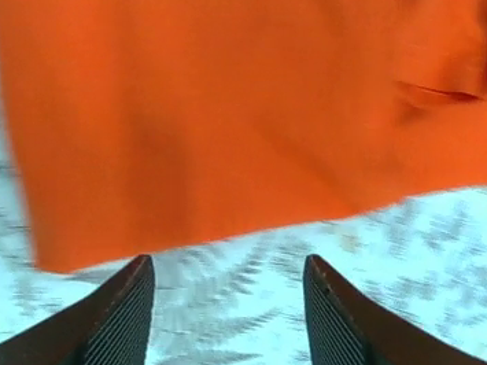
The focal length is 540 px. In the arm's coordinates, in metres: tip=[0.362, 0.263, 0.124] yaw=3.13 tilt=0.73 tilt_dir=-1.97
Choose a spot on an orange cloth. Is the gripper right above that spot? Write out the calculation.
Orange cloth: pixel (242, 45)
Going straight down, the gripper lands at: (157, 195)
Error right in the picture: about 0.039 m
Error up in the picture: about 0.065 m
Picture right, in the arm's axes = (cos(yaw), sin(yaw)) = (cos(3.13), sin(3.13)) = (-1.000, 0.012)
Picture up, in the arm's axes = (-sin(yaw), cos(yaw)) = (-0.012, -1.000)
Move = error right * picture right + error up * picture up = 0.039 * (-1.000, 0.012) + 0.065 * (-0.012, -1.000) = (-0.040, -0.065) m
Goal = tip + move = (0.362, 0.263) + (-0.040, -0.065) = (0.322, 0.198) m
Distance to move = sqrt((-0.040)^2 + (-0.065)^2) = 0.076 m
Lined up (within 0.02 m)? 0.076 >= 0.02, so no
